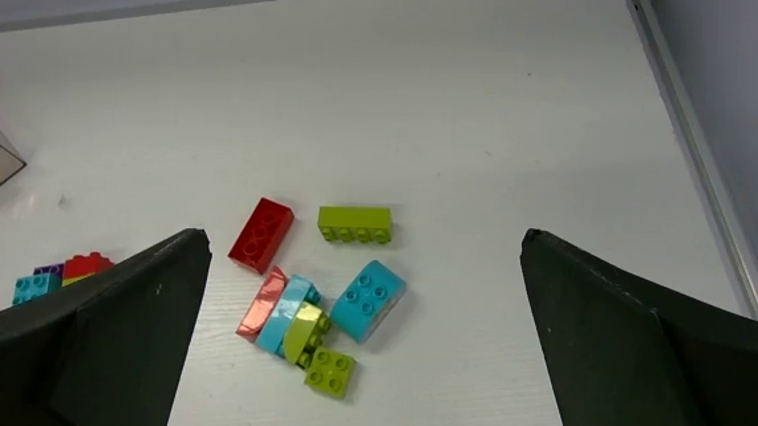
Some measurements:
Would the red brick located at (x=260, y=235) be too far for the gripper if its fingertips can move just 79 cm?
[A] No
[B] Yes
A
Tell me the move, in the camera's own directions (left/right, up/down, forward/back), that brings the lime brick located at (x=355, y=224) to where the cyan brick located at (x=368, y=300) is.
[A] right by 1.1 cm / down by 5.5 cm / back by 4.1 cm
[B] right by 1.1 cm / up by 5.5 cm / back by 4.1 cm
A
